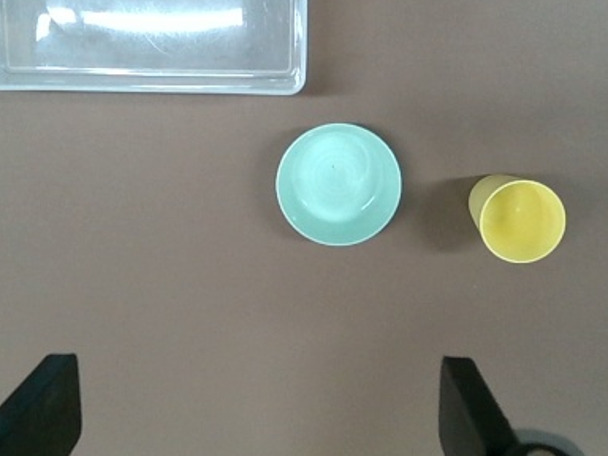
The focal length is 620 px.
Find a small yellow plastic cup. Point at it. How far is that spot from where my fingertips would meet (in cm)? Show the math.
Where the fingertips would meet: at (259, 394), depth ≈ 16.4 cm
Small yellow plastic cup: at (520, 217), depth ≈ 58.9 cm
Ahead = object depth - fingertip depth = 58.9 - 16.4 = 42.5 cm
Right of the fingertips ≈ 22.4 cm
Down from the fingertips ≈ -0.9 cm
Straight-line distance = √(ahead² + right² + down²) = √(42.5² + 22.4² + (-0.9)²) = 48.1 cm
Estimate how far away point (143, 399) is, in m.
0.682
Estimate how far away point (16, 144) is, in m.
0.636
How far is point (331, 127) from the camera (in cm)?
61.2
